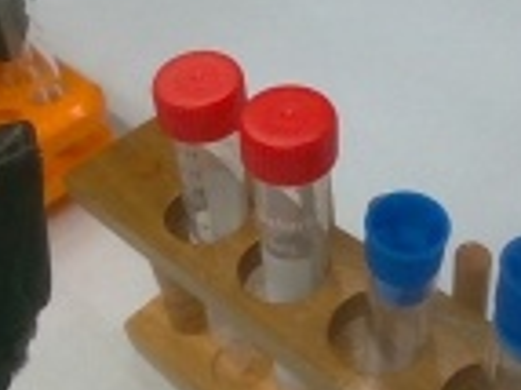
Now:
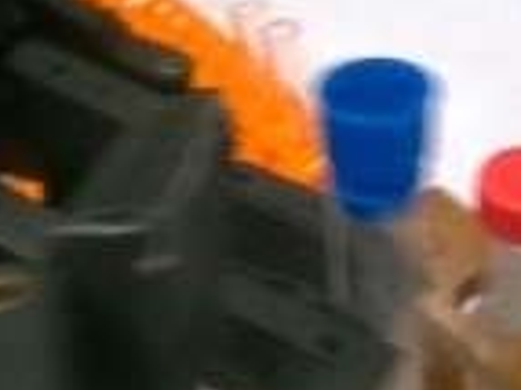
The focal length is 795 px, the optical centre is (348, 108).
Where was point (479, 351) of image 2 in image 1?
[184, 258]
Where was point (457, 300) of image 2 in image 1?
[168, 216]
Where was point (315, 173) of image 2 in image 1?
[58, 125]
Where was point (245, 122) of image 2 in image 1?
out of view
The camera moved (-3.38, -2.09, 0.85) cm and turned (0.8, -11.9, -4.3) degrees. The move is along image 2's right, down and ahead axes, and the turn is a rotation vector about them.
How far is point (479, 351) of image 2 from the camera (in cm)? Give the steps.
Same point in image 1: (184, 258)
Lens distortion: small
Corrected for the turn = (184, 258) rotated by (-0.8, 11.9, 4.3) degrees = (340, 260)
Disparity in x = 340 - 479 = -139 px
Pixels from centre = 340 - 348 = -8 px
Depth = (focal length · move right - pixels from centre · move ahead) / disparity = (795 · (-3.38) - (-8) · 0.85) / (-139) = (-2687.1 - (-6.8)) / (-139) = -2680.3 / (-139) = 19.3 cm
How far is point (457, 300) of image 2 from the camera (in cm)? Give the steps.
Same point in image 1: (168, 216)
Lens distortion: small
Corrected for the turn = (168, 216) rotated by (-0.8, 11.9, 4.3) degrees = (328, 217)
Disparity in x = 328 - 457 = -129 px
Pixels from centre = 328 - 348 = -20 px
Depth = (focal length · move right - pixels from centre · move ahead) / disparity = (795 · (-3.38) - (-20) · 0.85) / (-129) = (-2687.1 - (-17)) / (-129) = -2670.1 / (-129) = 20.7 cm
